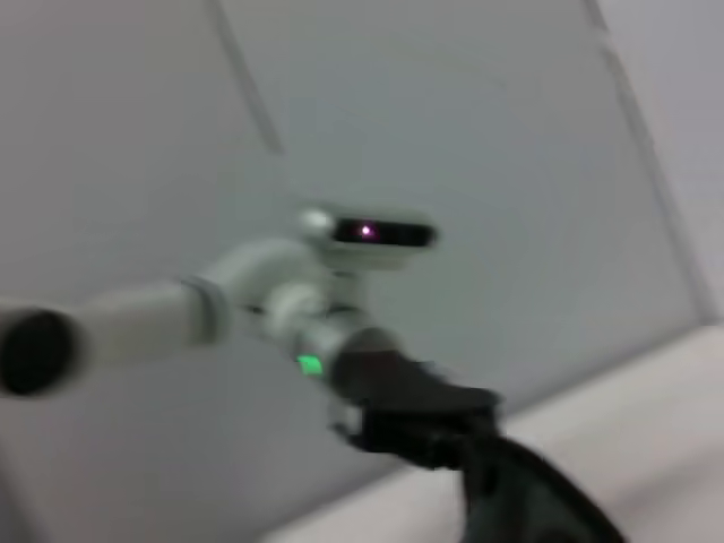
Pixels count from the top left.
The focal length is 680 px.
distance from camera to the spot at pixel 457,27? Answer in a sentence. From where the picture was taken, the spot at pixel 457,27 is about 75.8 cm away.
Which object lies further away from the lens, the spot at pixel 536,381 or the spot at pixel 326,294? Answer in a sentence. Of the spot at pixel 536,381 and the spot at pixel 326,294, the camera is farther from the spot at pixel 536,381.
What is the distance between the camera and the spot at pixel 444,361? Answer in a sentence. The spot at pixel 444,361 sits 78.1 cm from the camera.
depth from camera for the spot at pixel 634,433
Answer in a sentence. The photo places the spot at pixel 634,433 at a depth of 67.0 cm.
